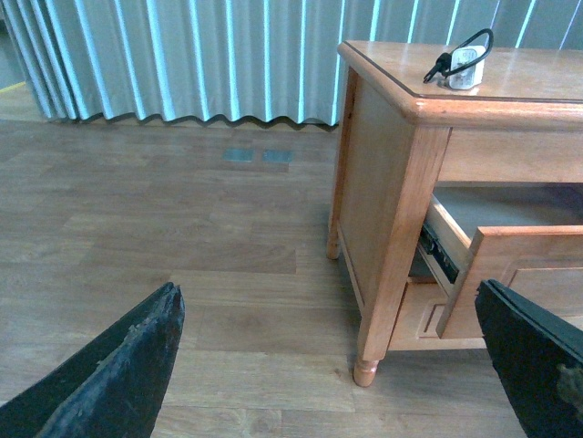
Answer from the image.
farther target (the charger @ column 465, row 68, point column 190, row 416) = point column 190, row 416
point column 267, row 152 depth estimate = 162.5 centimetres
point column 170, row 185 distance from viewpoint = 132.2 centimetres
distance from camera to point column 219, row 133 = 181.3 centimetres
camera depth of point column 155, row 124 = 191.1 centimetres
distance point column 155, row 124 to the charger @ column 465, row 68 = 183.3 centimetres
